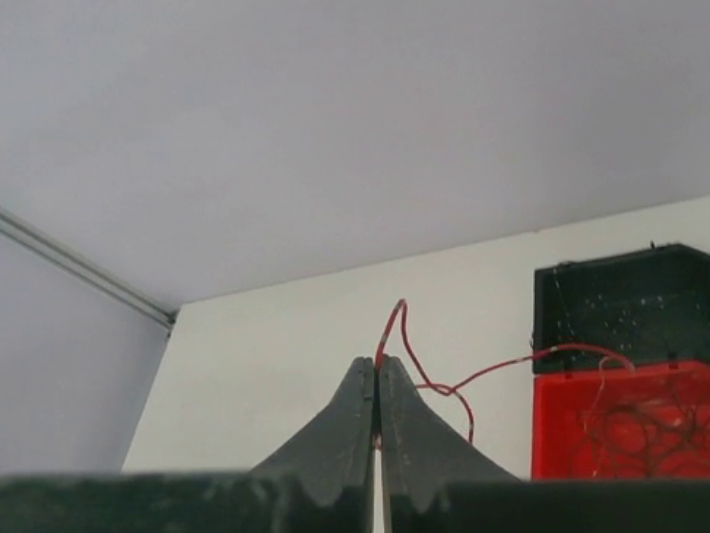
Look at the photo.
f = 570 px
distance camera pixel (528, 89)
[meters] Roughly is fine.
0.55

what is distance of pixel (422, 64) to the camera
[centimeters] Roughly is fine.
55

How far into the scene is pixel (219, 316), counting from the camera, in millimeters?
1013

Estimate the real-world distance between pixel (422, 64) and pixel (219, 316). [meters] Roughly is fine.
0.62

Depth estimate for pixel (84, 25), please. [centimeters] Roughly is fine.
59

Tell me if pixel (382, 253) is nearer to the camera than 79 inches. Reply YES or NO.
YES.

